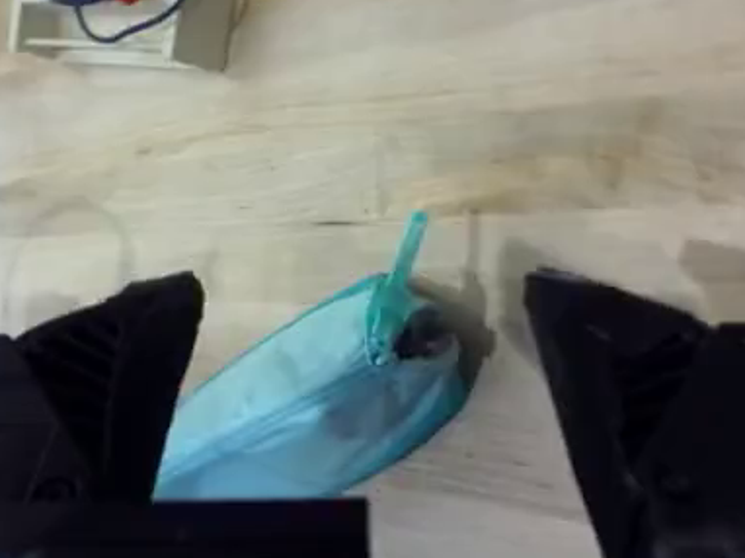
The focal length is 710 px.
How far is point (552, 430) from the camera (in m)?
0.318
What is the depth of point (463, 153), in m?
0.348
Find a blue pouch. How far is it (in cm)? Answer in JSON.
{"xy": [338, 395], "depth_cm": 28.8}
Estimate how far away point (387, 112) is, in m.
0.375
